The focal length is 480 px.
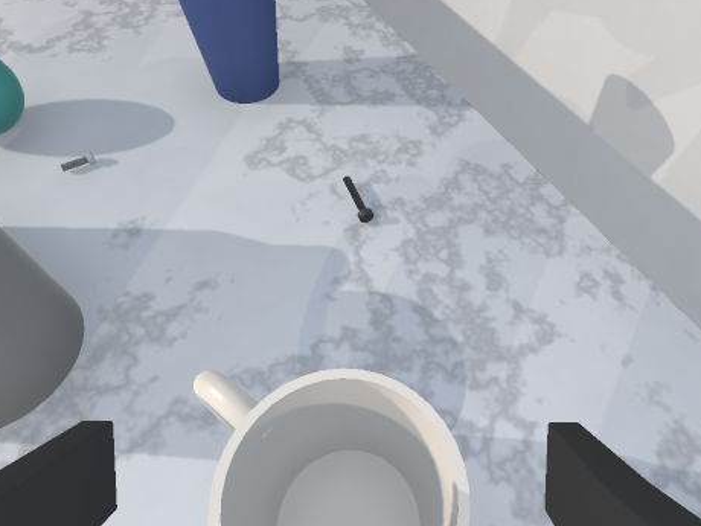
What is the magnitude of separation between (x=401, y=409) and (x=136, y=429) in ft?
0.482

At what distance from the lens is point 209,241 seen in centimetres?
28.9

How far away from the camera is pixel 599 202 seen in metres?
0.491

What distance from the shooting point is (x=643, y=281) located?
268mm

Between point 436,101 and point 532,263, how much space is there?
0.153 m

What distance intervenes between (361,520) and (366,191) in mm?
189

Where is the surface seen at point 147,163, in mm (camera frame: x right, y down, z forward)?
(-133, -66, 325)

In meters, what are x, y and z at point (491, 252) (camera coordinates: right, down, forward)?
(0.085, -0.007, 0.281)

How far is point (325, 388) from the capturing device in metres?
0.145

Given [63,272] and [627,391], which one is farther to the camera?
[63,272]

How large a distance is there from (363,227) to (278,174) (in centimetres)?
7.1

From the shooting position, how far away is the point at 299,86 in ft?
1.211

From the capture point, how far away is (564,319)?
0.256 m

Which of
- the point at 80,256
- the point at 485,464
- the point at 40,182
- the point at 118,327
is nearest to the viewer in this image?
the point at 485,464

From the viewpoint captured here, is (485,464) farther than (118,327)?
No

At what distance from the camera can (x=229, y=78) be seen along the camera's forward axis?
0.338 meters

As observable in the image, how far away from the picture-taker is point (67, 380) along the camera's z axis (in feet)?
0.802

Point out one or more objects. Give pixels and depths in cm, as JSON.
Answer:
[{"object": "mug", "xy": [334, 462], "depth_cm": 21.5}, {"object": "cup", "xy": [235, 40], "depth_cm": 31.1}, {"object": "bolt", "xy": [364, 211], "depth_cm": 28.8}]
